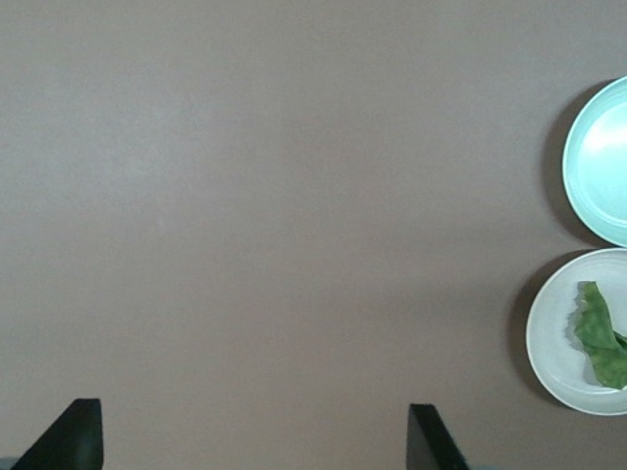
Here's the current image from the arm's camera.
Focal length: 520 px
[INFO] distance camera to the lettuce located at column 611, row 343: 61.0 centimetres
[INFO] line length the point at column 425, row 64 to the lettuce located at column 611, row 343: 38.5 centimetres
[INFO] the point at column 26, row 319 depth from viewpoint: 61.2 centimetres
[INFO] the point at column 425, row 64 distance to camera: 59.5 centimetres
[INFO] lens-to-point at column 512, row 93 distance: 60.1 centimetres
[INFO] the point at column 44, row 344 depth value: 61.6 centimetres
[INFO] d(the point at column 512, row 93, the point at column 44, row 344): 62.9 centimetres
